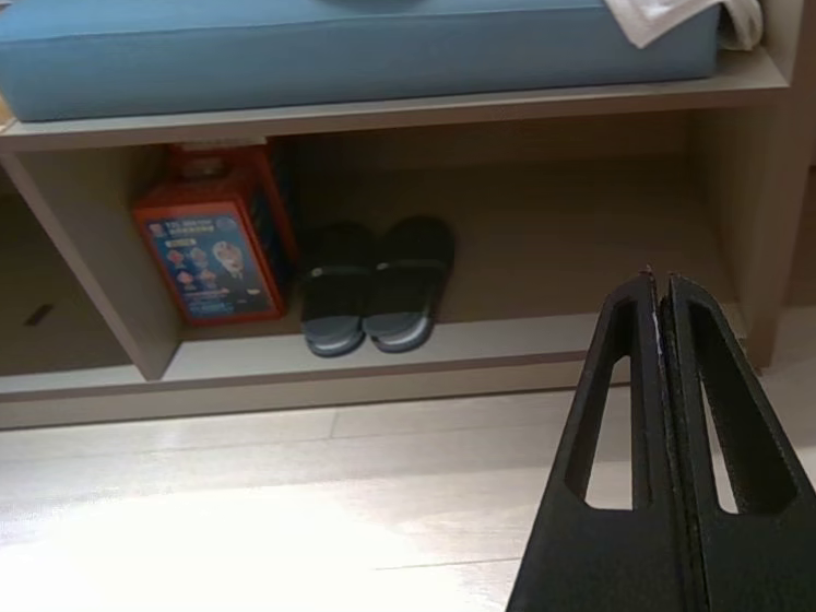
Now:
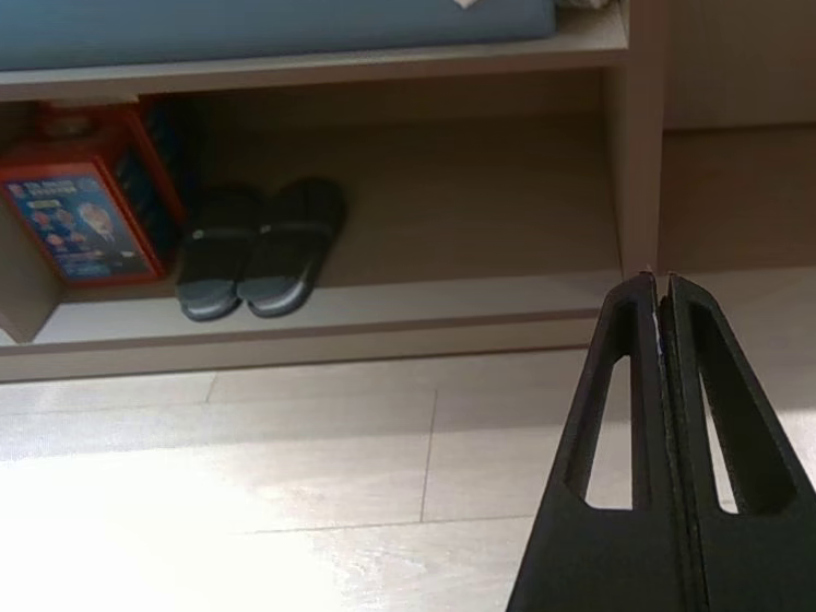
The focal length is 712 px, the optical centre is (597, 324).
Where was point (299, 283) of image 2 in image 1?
[423, 319]
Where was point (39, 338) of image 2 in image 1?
[168, 375]
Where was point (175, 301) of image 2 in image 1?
[300, 337]
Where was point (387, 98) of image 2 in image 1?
[481, 141]
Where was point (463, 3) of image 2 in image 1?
[640, 45]
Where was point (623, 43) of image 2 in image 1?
[782, 82]
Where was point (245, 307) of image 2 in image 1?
[369, 343]
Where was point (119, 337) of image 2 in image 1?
[247, 373]
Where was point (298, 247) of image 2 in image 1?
[419, 283]
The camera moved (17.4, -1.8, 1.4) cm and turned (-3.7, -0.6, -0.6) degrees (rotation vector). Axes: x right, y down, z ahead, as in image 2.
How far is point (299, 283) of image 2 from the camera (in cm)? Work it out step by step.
Same point in image 1: (423, 319)
Lens distortion: small
Without the rotation = (423, 319) rotated by (3.7, 0.6, 0.6) degrees = (431, 271)
Shift in x = 431 - 299 = 132 px
Pixels from centre = 431 - 597 = -166 px
Depth = (focal length * move right - pixels from centre * move ahead) / shift = (712 * 17.4 - (-166) * 1.4) / 132 = (12388.8 - (-232.4)) / 132 = 12621.2 / 132 = 95.6 cm
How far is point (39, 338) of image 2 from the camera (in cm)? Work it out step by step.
Same point in image 1: (168, 375)
Lens distortion: too large to triangulate
Estimated depth ≈ 92.2 cm
